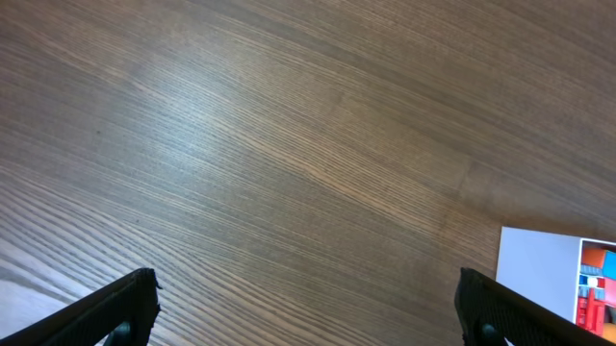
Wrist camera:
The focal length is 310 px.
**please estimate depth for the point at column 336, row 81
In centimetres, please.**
Roughly 33.8 centimetres.

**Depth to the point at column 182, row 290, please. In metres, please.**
I'd say 0.305 metres.

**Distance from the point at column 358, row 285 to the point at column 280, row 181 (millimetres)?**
Close to 135 millimetres.

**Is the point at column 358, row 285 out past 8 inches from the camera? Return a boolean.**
True

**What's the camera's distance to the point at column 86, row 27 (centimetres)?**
It's 31.7 centimetres away.

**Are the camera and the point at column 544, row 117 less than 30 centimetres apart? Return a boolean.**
False

